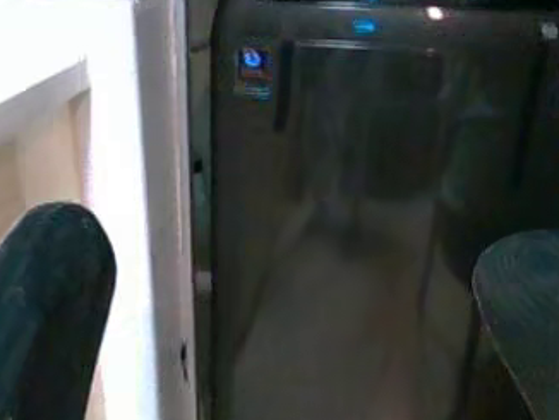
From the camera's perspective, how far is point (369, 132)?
3.058 ft

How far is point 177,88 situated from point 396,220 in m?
0.350

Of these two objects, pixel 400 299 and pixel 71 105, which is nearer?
pixel 71 105

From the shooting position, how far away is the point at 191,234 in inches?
38.72

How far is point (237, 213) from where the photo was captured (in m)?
1.004

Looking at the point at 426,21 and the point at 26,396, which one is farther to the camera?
the point at 426,21

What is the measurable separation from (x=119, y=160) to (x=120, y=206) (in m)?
0.063

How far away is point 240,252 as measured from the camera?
1030mm

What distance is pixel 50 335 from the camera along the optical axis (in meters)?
0.073

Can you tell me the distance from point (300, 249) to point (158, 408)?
0.310 meters

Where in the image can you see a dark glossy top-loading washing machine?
(426, 211)

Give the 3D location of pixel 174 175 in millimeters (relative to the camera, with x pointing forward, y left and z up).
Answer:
(922, 141, 46)

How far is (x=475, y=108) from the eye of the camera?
0.905 metres

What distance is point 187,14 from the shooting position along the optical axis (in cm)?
87.1

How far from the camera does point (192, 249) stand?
3.286 ft

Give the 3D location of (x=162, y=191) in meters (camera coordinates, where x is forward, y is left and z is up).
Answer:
(0.894, 0.153, 0.024)

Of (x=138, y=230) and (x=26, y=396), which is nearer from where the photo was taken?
(x=26, y=396)

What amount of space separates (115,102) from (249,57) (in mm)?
198
